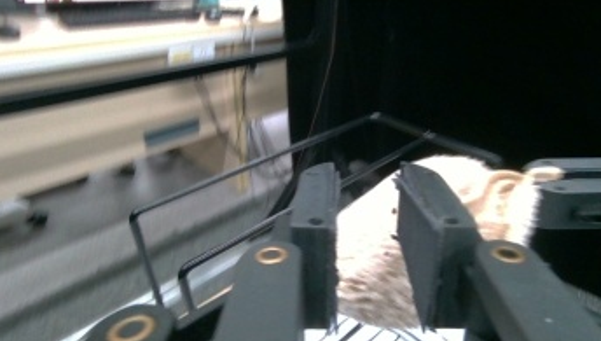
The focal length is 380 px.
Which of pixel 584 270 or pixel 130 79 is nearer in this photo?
pixel 130 79

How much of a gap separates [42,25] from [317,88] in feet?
2.967

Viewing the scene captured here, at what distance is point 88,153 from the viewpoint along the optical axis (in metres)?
1.249

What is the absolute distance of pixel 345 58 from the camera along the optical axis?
1342mm

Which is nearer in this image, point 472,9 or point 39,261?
point 472,9

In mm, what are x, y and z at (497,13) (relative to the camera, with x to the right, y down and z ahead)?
(550, -440, 1016)

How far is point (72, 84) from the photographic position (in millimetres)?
845

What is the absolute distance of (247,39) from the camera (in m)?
1.430

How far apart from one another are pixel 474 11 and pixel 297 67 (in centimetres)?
59.9

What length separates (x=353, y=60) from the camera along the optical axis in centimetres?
136.8

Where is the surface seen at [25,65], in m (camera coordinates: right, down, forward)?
(-0.701, -0.268, 1.014)

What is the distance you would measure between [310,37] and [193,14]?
1.586 ft

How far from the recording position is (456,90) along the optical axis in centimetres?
118.9

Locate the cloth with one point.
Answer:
(369, 261)

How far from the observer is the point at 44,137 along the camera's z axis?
1152mm

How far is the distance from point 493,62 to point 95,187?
1.684 m

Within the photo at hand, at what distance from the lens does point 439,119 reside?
4.167 feet

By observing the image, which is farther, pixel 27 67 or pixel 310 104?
pixel 310 104
